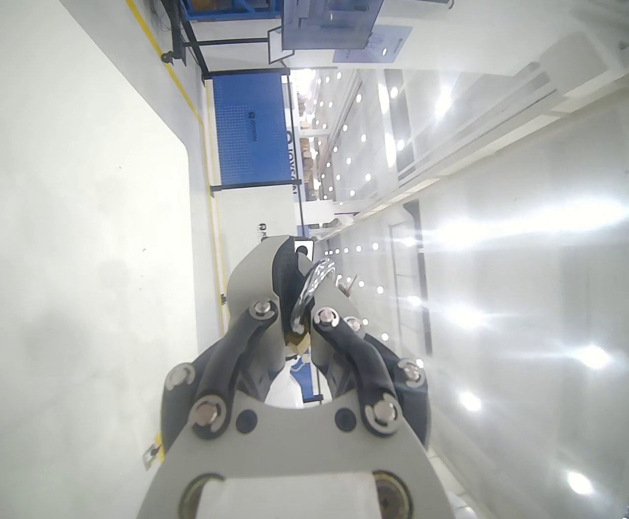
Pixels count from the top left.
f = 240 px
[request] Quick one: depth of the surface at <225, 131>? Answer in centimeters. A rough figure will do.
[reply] 289 centimeters
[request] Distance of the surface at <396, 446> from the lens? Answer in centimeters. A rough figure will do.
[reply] 6 centimeters
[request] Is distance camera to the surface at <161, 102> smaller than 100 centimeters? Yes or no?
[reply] No
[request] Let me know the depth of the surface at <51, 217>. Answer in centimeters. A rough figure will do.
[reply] 22 centimeters
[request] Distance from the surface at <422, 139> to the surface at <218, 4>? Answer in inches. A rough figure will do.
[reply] 147 inches
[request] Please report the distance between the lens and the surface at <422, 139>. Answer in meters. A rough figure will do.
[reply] 4.28 meters
